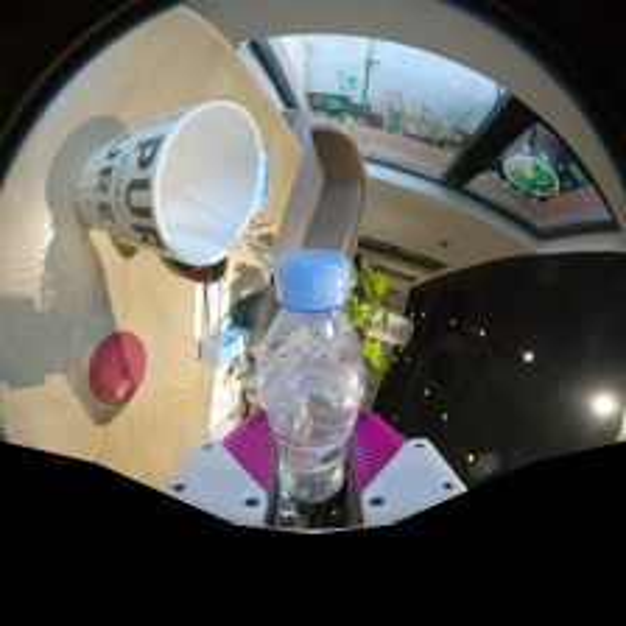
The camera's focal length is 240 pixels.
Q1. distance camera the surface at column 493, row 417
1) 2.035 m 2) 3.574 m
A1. 1) 2.035 m

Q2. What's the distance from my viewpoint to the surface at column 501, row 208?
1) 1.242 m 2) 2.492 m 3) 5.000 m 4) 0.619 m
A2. 1) 1.242 m

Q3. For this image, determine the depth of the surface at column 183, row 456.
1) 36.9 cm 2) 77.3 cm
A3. 1) 36.9 cm

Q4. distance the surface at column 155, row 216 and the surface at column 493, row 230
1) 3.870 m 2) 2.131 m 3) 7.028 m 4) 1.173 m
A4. 2) 2.131 m

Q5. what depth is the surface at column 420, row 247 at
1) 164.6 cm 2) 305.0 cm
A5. 2) 305.0 cm

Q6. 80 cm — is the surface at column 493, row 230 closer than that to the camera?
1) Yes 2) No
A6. 2) No

